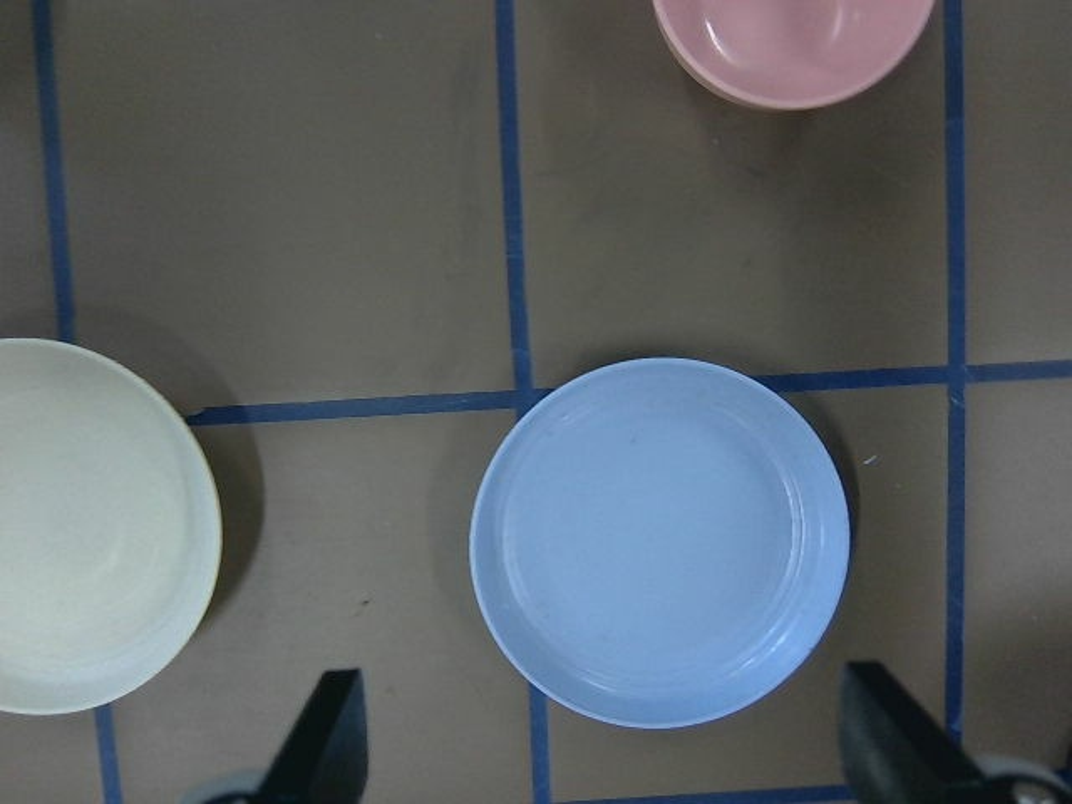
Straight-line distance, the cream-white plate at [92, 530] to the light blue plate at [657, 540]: thirty-one centimetres.
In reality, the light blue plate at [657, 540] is twenty centimetres wide.
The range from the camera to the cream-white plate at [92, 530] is forty-three centimetres.
